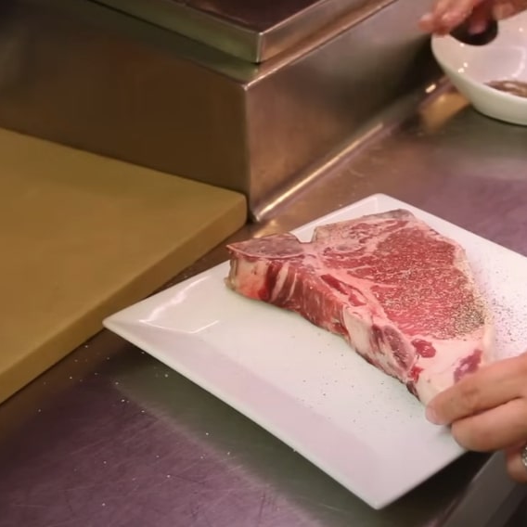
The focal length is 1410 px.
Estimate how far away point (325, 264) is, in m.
0.851
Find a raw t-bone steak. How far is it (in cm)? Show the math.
Location: (379, 295)
Edges: (233, 244), (492, 338)
Size in the image = √((492 − 233)² + (338 − 244)²) = 276 px
Actual size ≈ 16.3 cm
Depth = focal length × actual size / size in the image = 1410 × 16.3 / 276 = 83.3 cm
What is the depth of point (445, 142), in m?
1.093
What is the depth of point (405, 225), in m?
0.893
